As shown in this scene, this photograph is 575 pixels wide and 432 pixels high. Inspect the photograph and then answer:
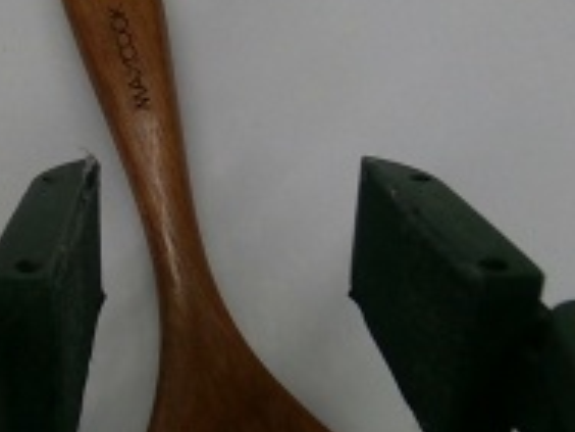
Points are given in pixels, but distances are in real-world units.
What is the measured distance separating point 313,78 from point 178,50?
33mm

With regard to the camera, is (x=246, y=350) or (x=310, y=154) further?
(x=310, y=154)

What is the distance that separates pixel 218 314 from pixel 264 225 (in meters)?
0.027

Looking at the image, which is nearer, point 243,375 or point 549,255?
point 243,375

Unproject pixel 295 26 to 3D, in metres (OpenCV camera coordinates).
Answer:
(0.002, -0.047, 0.165)

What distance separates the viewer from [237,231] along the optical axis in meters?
0.154

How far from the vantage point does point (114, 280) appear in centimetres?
14.7

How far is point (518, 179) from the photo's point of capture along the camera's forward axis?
6.64 inches

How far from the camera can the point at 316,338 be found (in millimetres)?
153

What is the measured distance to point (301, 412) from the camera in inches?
5.35

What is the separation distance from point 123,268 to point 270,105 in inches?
2.05

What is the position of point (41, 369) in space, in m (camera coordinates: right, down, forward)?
(-0.027, 0.017, 0.071)

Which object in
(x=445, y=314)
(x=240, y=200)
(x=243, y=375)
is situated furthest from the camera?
(x=240, y=200)

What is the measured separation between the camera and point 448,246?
0.082 meters

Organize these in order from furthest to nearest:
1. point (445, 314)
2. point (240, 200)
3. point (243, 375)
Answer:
1. point (240, 200)
2. point (243, 375)
3. point (445, 314)

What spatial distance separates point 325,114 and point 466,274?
0.092m

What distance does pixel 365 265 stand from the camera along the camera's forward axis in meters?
0.107

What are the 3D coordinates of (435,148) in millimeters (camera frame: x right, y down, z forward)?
(34, -16, 166)

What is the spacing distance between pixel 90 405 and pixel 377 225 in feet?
0.263

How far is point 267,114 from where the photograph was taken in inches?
6.32

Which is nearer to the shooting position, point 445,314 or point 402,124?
point 445,314

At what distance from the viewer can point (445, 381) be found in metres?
0.083

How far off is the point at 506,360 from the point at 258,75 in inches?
3.97
